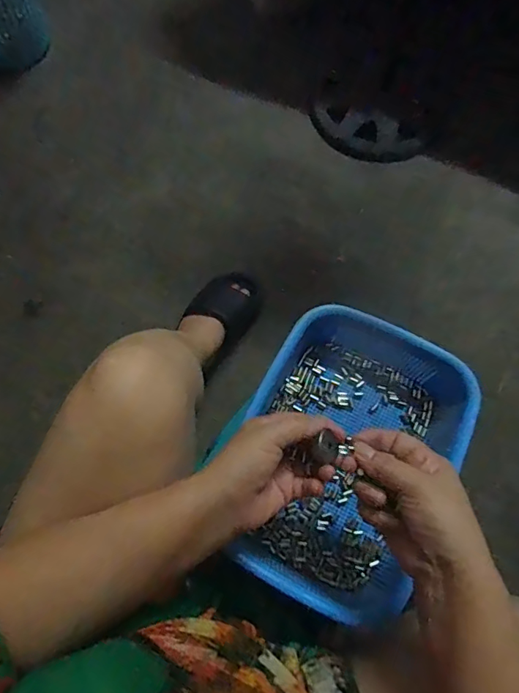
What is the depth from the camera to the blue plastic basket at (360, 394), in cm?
50.2
